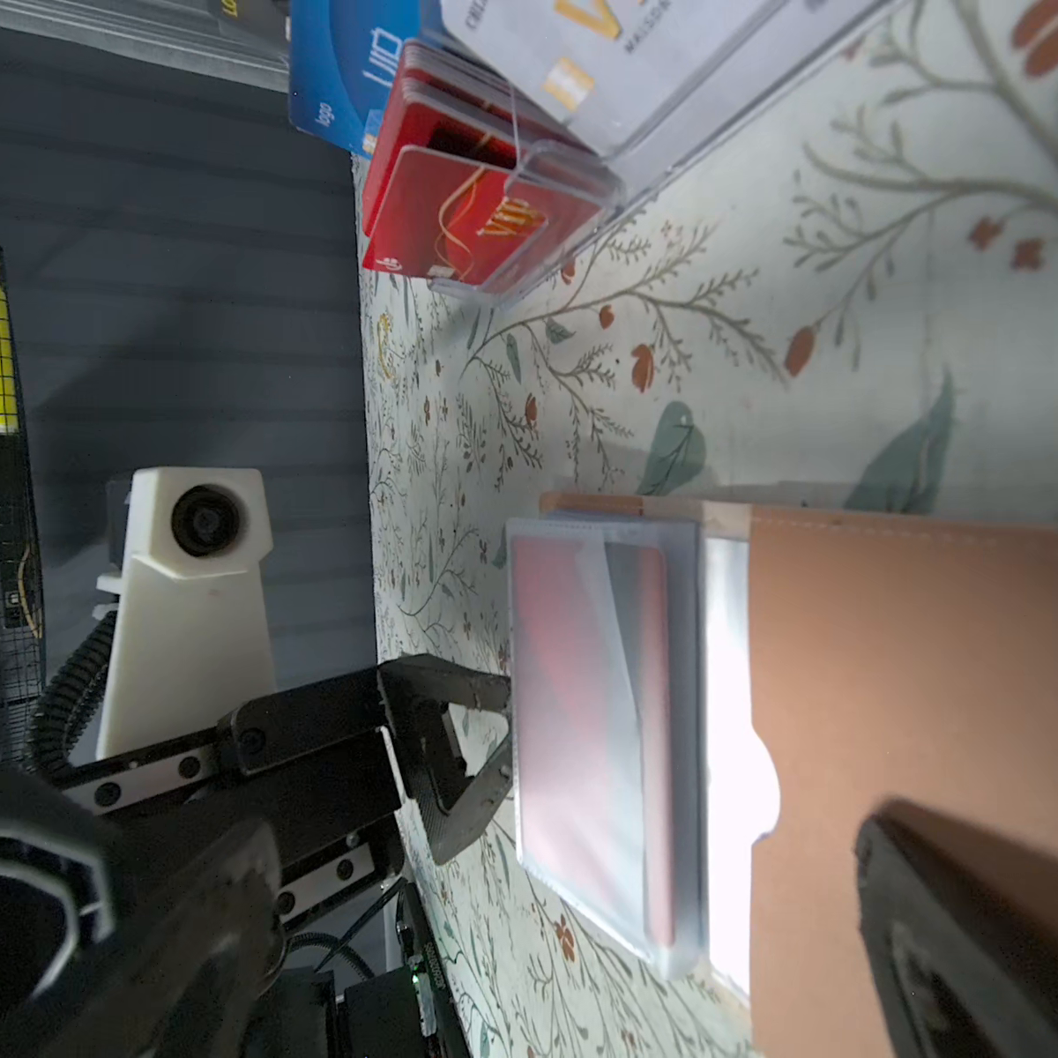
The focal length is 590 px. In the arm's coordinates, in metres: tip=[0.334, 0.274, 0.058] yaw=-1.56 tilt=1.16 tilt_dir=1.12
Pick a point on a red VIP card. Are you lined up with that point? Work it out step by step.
Red VIP card: at (458, 214)
Where the gripper would land if lowered straight down: (769, 791)
Gap right in the image ≈ -0.088 m
Gap up in the image ≈ 0.128 m
Image right, in the arm's axes = (cos(yaw), sin(yaw)) = (cos(-1.56), sin(-1.56)) = (0.011, -1.000)
Image up, in the arm's axes = (-sin(yaw), cos(yaw)) = (1.000, 0.011)
Move = gap right · image right + gap up · image up = -0.088 · (0.011, -1.000) + 0.128 · (1.000, 0.011) = (0.127, 0.089) m
Goal = tip + move = (0.334, 0.274) + (0.127, 0.089) = (0.461, 0.363) m
Length of the move = √(0.127² + 0.089²) = 0.155 m
Lined up (within 0.02 m)? 0.155 ≥ 0.02, so no
